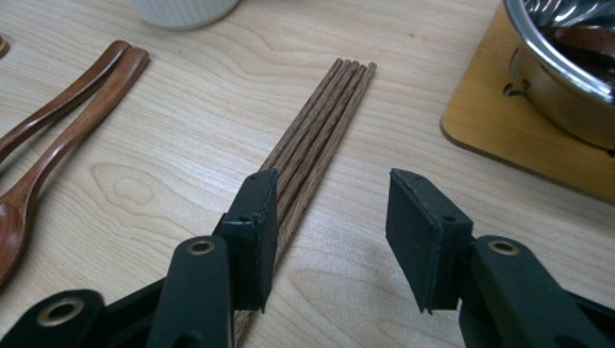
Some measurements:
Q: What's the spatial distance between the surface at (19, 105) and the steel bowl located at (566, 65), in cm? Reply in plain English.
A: The straight-line distance between the surface at (19, 105) and the steel bowl located at (566, 65) is 29.3 centimeters.
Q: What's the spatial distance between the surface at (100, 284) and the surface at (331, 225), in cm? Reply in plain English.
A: The straight-line distance between the surface at (100, 284) and the surface at (331, 225) is 10.7 centimeters.
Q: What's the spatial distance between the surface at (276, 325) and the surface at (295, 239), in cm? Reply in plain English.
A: The straight-line distance between the surface at (276, 325) and the surface at (295, 239) is 3.6 centimeters.
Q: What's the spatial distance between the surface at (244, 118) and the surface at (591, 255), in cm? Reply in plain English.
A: The straight-line distance between the surface at (244, 118) and the surface at (591, 255) is 17.1 centimeters.
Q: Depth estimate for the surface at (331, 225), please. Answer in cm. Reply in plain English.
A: The surface at (331, 225) has a depth from the camera of 14.3 centimeters.
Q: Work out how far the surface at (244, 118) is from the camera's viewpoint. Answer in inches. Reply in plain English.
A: The camera is separated from the surface at (244, 118) by 7.0 inches.
